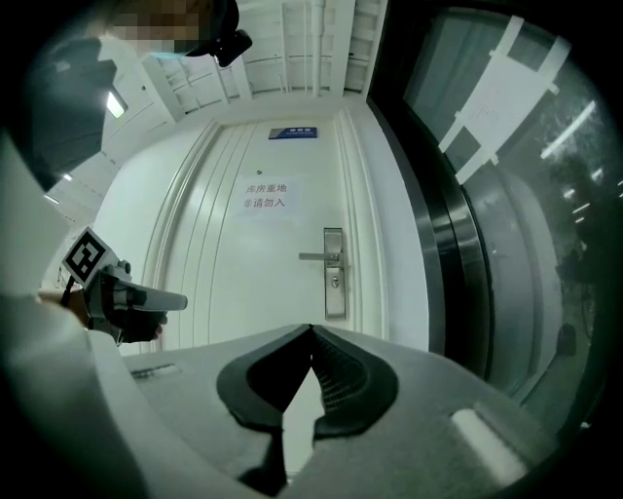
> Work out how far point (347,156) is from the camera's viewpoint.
Around 62.6 centimetres
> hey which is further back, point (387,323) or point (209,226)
Point (209,226)
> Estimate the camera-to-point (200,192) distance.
Around 61.9 centimetres
